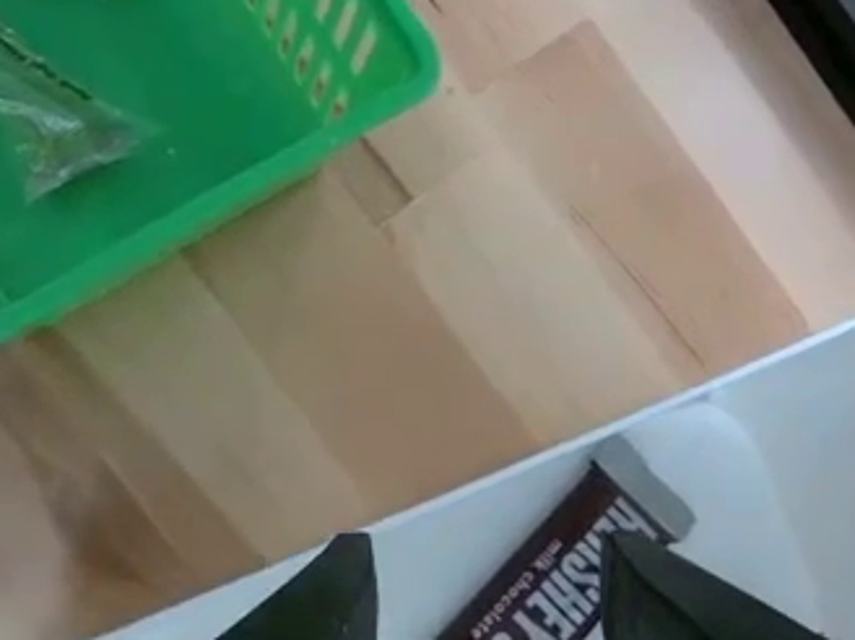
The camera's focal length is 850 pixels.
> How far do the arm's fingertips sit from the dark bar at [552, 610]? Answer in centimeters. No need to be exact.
10 cm.
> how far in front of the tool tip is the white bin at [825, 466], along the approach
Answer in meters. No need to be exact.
Approx. 0.10 m.
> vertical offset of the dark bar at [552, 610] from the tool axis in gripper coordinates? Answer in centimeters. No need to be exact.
6 cm down.
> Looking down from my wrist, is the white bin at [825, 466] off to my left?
no
